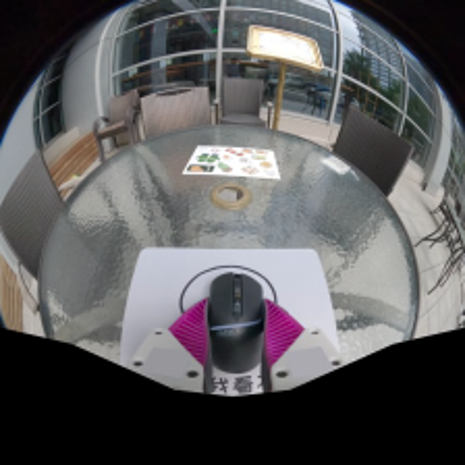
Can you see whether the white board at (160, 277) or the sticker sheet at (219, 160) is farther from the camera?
the sticker sheet
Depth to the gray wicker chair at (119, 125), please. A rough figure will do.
around 72 inches
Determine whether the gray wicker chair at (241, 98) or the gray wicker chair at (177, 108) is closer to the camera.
the gray wicker chair at (177, 108)
